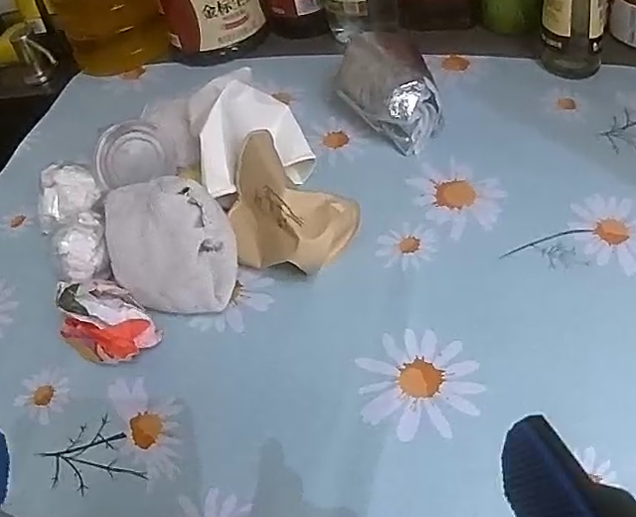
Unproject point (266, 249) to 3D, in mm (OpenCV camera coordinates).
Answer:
(-30, -5, 353)

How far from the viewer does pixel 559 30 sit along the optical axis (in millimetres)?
423

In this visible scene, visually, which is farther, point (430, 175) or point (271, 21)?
point (271, 21)

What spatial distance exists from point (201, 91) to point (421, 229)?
167 millimetres

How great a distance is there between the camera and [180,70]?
1.802ft

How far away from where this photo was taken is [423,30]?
52.2 centimetres

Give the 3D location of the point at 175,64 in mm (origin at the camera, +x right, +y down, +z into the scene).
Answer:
(-135, -188, 557)

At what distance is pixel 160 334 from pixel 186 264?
4.6 cm

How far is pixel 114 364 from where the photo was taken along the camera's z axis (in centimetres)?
34.3

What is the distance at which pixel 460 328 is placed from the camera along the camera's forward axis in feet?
1.064

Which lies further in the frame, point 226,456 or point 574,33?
point 574,33

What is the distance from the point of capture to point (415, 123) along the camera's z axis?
0.400 meters

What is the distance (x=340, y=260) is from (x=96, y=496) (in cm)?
19.5

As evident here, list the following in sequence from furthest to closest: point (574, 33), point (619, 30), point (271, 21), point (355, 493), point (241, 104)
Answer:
point (271, 21), point (619, 30), point (574, 33), point (241, 104), point (355, 493)

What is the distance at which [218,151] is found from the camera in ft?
1.212

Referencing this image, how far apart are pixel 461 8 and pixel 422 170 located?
0.193m

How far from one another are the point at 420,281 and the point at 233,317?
11.1 centimetres

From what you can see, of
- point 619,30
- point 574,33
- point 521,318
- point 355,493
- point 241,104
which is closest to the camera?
point 355,493

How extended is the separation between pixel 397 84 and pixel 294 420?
221 millimetres

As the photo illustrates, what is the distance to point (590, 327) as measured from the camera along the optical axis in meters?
0.310

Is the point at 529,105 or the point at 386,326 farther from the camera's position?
the point at 529,105

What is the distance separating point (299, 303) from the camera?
0.352m

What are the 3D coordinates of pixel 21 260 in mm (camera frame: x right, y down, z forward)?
(-219, 2, 416)
